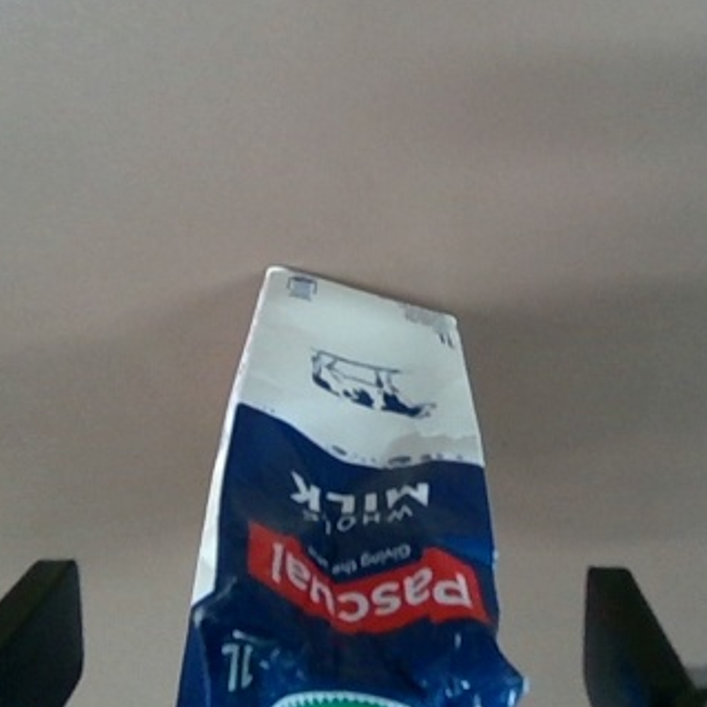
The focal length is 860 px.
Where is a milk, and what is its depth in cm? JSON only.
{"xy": [351, 497], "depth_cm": 20.2}
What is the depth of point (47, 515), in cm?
35.7
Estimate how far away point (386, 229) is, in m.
0.320
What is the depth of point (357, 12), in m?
0.295
